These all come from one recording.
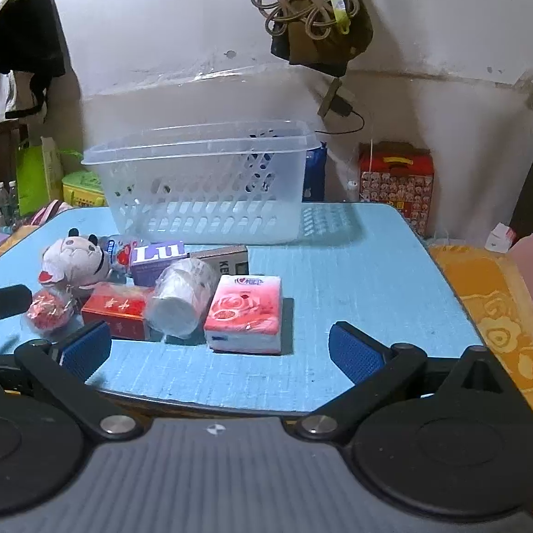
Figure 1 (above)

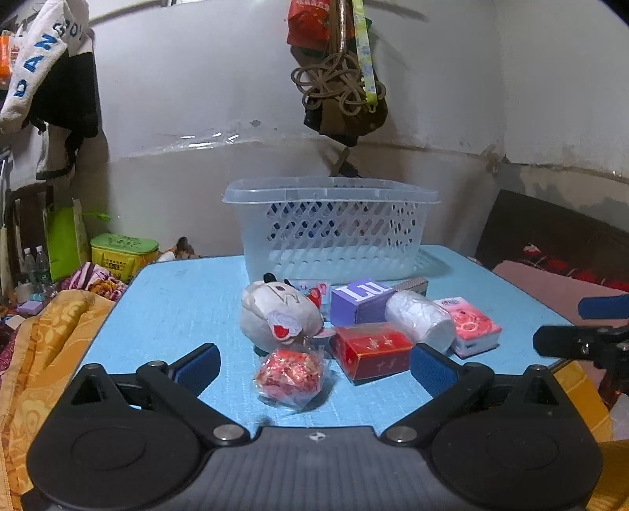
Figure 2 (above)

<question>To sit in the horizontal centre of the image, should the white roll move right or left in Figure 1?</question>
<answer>right</answer>
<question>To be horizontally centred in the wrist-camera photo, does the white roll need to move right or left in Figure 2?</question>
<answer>left</answer>
